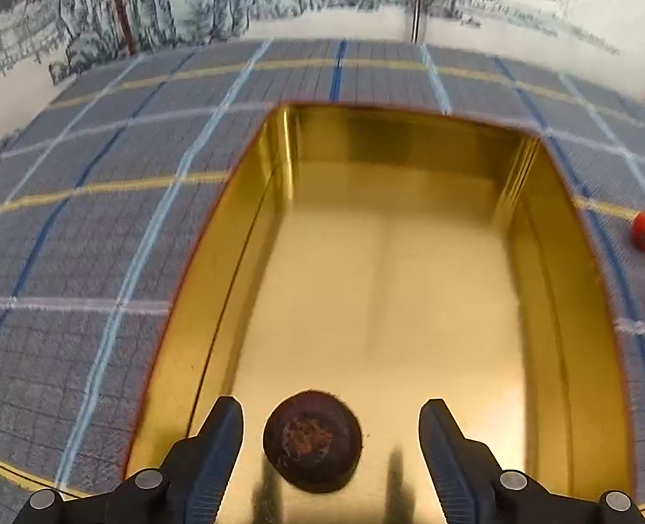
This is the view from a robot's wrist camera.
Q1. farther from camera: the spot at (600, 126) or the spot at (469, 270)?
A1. the spot at (600, 126)

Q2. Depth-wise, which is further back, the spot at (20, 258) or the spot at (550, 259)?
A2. the spot at (20, 258)

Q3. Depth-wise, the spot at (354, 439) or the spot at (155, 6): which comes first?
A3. the spot at (354, 439)

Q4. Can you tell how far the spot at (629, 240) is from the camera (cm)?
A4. around 21.8 centimetres

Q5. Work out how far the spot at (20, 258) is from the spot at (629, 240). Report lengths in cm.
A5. around 46.5 centimetres

